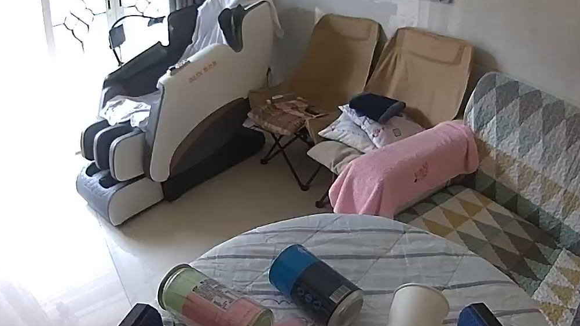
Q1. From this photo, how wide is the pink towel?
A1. Roughly 20.3 cm

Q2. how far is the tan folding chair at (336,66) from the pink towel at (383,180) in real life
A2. Roughly 118.5 cm

